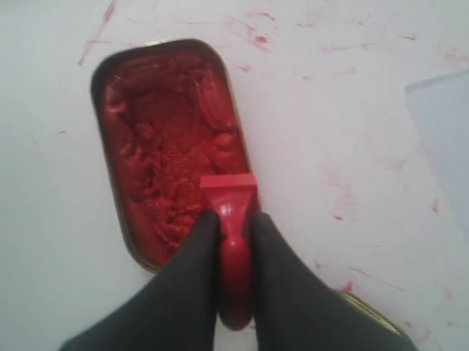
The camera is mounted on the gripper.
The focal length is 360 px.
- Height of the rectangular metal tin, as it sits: 4.5 cm
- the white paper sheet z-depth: 24.7 cm
